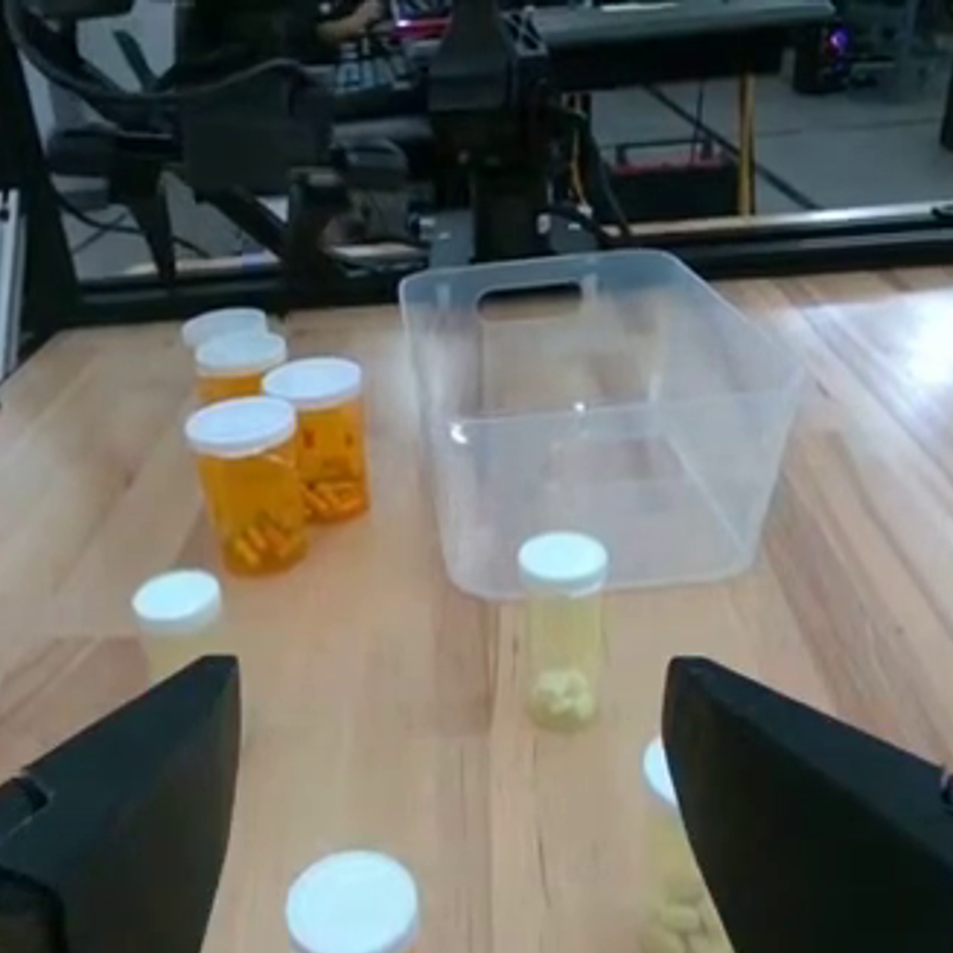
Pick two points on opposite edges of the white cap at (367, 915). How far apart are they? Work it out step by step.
Physical size ≈ 2.4 cm
Opposite edges: (287, 915), (418, 915)
Apparent size = 418 − 287 = 131 px
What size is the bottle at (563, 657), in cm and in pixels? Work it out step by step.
Physical size ≈ 6.3 cm
Opposite edges: (563, 531), (563, 730)
Apparent size = 730 − 531 = 199 px
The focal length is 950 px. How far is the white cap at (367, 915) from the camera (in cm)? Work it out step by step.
Depth = focal length × physical size ÷ apparent size = 950 × 2.4 ÷ 131 = 17.4 cm
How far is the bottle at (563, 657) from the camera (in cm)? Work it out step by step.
Depth = focal length × physical size ÷ apparent size = 950 × 6.3 ÷ 199 = 30.1 cm
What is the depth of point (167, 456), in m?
0.499
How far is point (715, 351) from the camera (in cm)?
40.2
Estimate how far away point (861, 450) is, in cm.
44.4
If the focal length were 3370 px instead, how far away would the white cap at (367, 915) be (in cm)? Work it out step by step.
Depth = focal length × physical size ÷ apparent size = 3370 × 2.4 ÷ 131 = 61.7 cm
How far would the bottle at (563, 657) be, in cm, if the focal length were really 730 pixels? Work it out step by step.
Depth = focal length × physical size ÷ apparent size = 730 × 6.3 ÷ 199 = 23.1 cm
